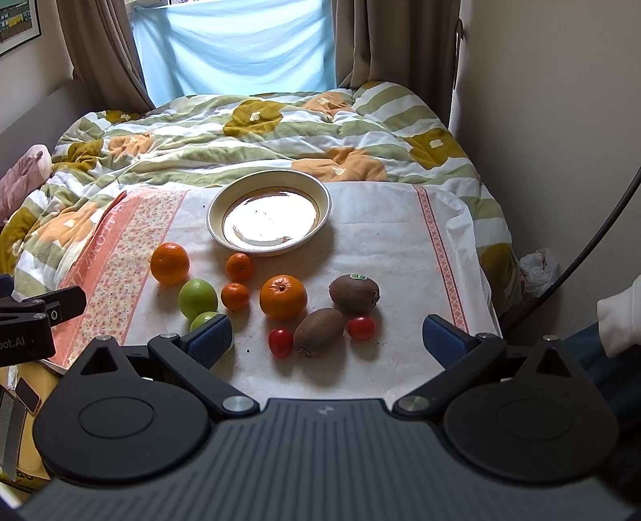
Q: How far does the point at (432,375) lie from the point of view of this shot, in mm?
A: Around 309 millimetres.
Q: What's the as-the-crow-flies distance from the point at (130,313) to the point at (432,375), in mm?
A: Around 422 millimetres.
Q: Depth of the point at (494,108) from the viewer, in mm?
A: Around 972 millimetres.
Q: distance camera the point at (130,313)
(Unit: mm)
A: Around 369 millimetres.
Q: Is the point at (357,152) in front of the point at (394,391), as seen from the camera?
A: No.
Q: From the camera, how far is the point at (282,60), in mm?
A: Around 1411 millimetres.
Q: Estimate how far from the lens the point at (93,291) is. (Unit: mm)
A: Around 392 millimetres.
